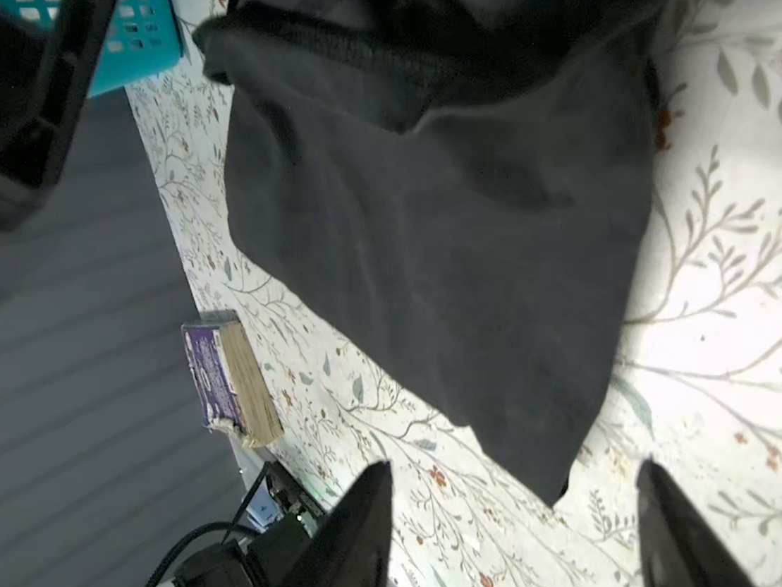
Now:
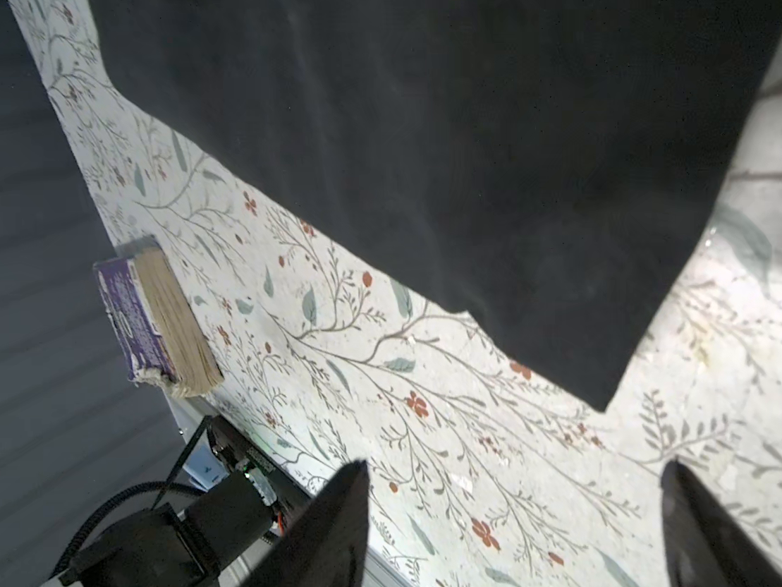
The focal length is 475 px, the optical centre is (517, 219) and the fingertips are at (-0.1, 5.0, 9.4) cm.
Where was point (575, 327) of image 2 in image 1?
[533, 449]
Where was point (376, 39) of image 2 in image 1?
[407, 266]
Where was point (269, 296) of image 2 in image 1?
[327, 375]
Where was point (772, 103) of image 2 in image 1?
[640, 326]
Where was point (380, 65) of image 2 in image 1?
[410, 286]
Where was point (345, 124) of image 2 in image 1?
[388, 307]
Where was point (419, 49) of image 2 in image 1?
[432, 287]
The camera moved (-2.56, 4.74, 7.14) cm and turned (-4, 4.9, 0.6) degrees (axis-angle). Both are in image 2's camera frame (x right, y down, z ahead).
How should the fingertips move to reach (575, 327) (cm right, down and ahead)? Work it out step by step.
In image 1: (533, 449)
Lens distortion: small, but non-square pixels can throw off triangulation
Depth ~ 14.8 cm
Right of the camera ~ 1.8 cm
Down from the camera ~ 3.2 cm
Offset = (right, down, depth) - fingertips = (1.8, 3.2, 14.8) - (-0.1, 5.0, 9.4) = (1.9, -1.8, 5.4) cm
Would closing now pinch that exact spot? no
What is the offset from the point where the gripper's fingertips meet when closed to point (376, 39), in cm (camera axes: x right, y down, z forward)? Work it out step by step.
In image 1: (407, 266)
Lens distortion: small, but non-square pixels can throw off triangulation
Depth ~ 11.9 cm
Right of the camera ~ -3.5 cm
Down from the camera ~ -4.2 cm
Offset = (right, down, depth) - fingertips = (-3.5, -4.2, 11.9) - (-0.1, 5.0, 9.4) = (-3.4, -9.2, 2.5) cm
Would closing now pinch that exact spot? no
